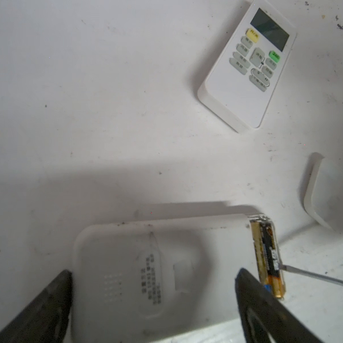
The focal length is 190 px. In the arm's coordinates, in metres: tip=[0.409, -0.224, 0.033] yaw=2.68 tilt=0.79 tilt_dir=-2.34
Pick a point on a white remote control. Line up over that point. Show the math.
White remote control: pixel (132, 267)
Going straight down, the gripper lands at: (149, 276)
Offset right in the picture ≈ -0.009 m
Offset up in the picture ≈ 0.004 m
Picture right, in the arm's axes = (cos(yaw), sin(yaw)) = (cos(2.68), sin(2.68)) = (-0.895, 0.445)
Picture up, in the arm's axes = (-sin(yaw), cos(yaw)) = (-0.445, -0.895)
Move = offset right × picture right + offset up × picture up = -0.009 × (-0.895, 0.445) + 0.004 × (-0.445, -0.895) = (0.006, -0.008) m
Target = tip + move = (0.409, -0.224) + (0.006, -0.008) = (0.415, -0.232) m
Distance to move = √(0.006² + (-0.008)²) = 0.010 m
Lined up already (within 0.02 m)? 0.010 < 0.02, so yes
